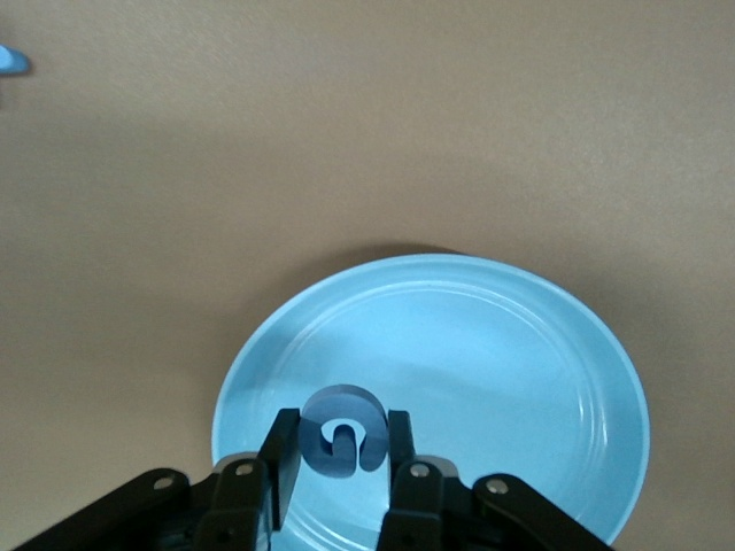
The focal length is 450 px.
Query: Where along the depth axis is the blue letter at pixel (341, 431), counting from the camera in millimetres?
Result: 150 millimeters
Query: Tell me the depth offset from the spot at (640, 138) to the spot at (36, 418). I need it in millimetres.
Result: 44 millimeters
Query: What's the distance to the spot at (20, 48) from the camera position in millimetres?
Result: 184 millimeters
Query: What's the range from the camera to the spot at (386, 155) in millimetres?
Result: 192 millimeters
